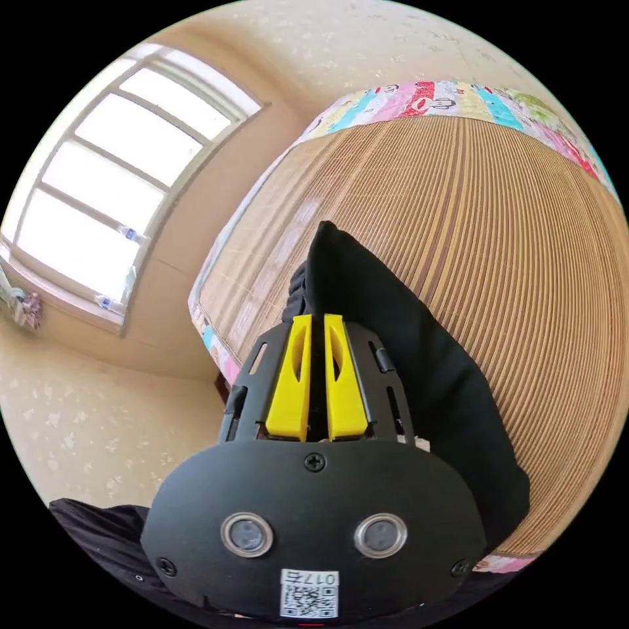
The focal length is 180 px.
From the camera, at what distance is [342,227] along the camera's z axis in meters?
0.33

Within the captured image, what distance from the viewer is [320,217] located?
1.255 feet
